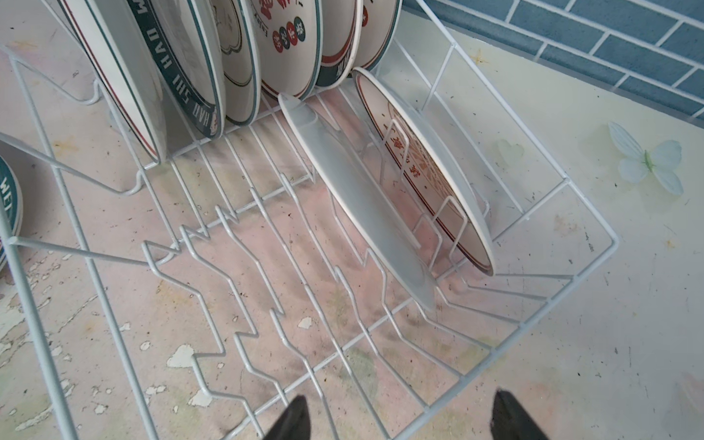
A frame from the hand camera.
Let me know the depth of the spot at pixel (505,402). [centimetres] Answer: 8.4 centimetres.
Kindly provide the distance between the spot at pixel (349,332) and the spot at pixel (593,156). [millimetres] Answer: 356 millimetres.
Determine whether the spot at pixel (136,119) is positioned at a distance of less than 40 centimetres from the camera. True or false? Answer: True.
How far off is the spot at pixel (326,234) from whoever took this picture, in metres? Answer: 0.335 metres.
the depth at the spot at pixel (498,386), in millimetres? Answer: 286 millimetres.
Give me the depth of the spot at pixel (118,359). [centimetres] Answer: 29.8 centimetres.
